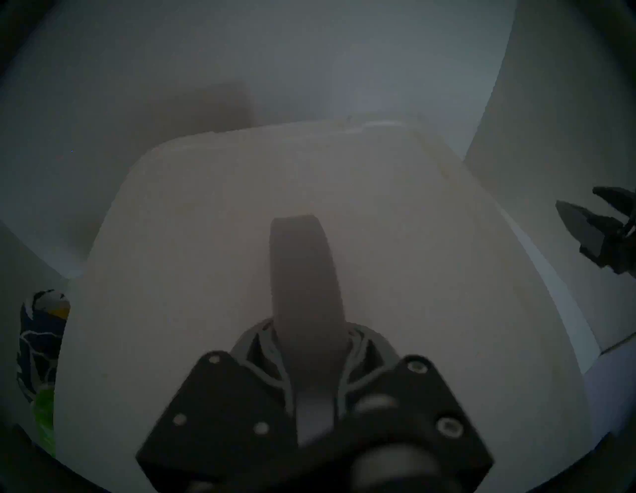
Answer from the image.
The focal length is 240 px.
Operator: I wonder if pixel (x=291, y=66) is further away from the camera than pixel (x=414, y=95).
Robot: no
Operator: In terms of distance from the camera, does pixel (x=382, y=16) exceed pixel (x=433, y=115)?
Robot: no
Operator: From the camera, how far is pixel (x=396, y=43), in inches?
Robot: 12.0 inches
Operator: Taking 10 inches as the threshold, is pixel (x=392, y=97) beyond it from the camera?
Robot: yes
